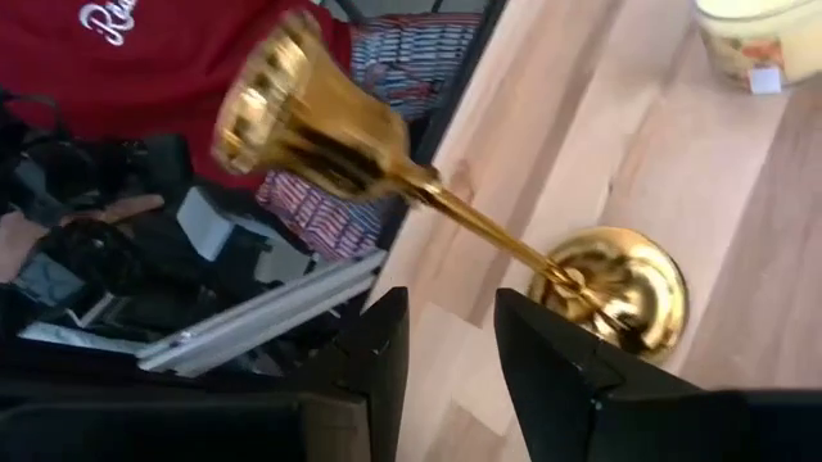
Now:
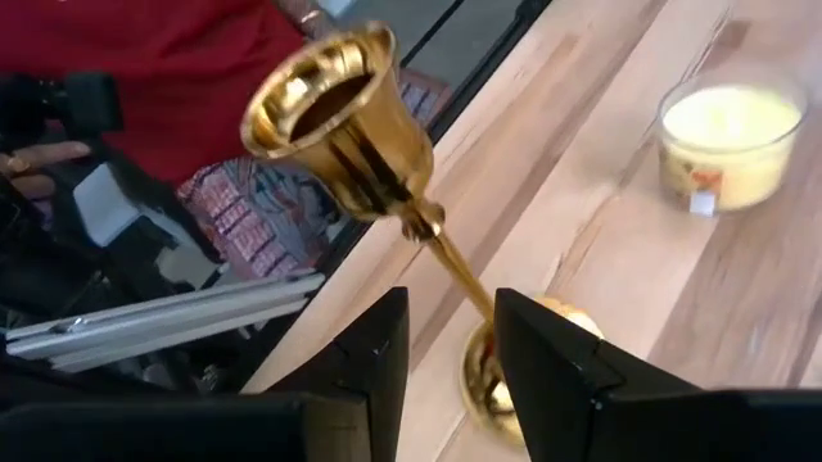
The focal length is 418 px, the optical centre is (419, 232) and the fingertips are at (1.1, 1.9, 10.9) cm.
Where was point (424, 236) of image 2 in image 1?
[427, 201]
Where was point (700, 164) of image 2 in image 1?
[749, 37]
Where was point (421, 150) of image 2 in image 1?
[383, 119]
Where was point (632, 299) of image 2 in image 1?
[696, 208]
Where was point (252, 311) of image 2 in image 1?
[328, 296]
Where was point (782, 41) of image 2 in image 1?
out of view
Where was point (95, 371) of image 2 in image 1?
[212, 372]
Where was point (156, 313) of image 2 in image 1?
[248, 315]
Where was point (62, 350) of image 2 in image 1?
[181, 360]
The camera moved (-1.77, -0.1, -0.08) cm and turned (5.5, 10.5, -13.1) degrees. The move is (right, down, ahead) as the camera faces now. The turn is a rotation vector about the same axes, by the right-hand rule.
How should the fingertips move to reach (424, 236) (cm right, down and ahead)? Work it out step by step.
Same point in image 1: (427, 201)
Lens distortion: small
Without the rotation = (427, 201) rotated by (-5.5, -10.5, 13.1) degrees = (353, 235)
Parallax in x = 353 − 424 = -71 px
Pixels from centre = 353 − 419 = -66 px
Depth = (focal length × move right − pixels from centre × move ahead) ÷ parallax = (418 × (-1.77) − (-66) × (-0.08)) ÷ (-71) = (-739.86 − 5.28) ÷ (-71) = -745.14 ÷ (-71) = 10.5 cm
Right of the camera = (x − centre x) × depth ÷ focal length = (424 − 419) × 10.5 ÷ 418 = 0.1 cm
Down from the camera = (y − centre y) × depth ÷ focal length = (236 − 232) × 10.5 ÷ 418 = 0.1 cm
From the fingertips = (right, down, depth) − fingertips = (0.1, 0.1, 10.5) − (1.1, 1.9, 10.9) = (-1.0, -1.8, -0.4) cm
Would the fingertips close on that exact spot? maybe
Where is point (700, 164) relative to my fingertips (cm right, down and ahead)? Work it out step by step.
Same point in image 1: (749, 37)
Lens distortion: small
Without the rotation = (749, 37) rotated by (-5.5, -10.5, 13.1) degrees = (658, 162)
Parallax in x = 658 − 700 = -42 px
Pixels from centre = 658 − 419 = 239 px
Depth = (focal length × move right − pixels from centre × move ahead) ÷ parallax = (418 × (-1.77) − 239 × (-0.08)) ÷ (-42) = (-739.86 − (-19.12)) ÷ (-42) = -720.74 ÷ (-42) = 17.2 cm
Right of the camera = (x − centre x) × depth ÷ focal length = (700 − 419) × 17.2 ÷ 418 = 11.6 cm
Down from the camera = (y − centre y) × depth ÷ focal length = (164 − 232) × 17.2 ÷ 418 = -2.8 cm
From the fingertips = (right, down, depth) − fingertips = (11.6, -2.8, 17.2) − (1.1, 1.9, 10.9) = (10.5, -4.7, 6.3) cm
Would the fingertips close on that exact spot? no
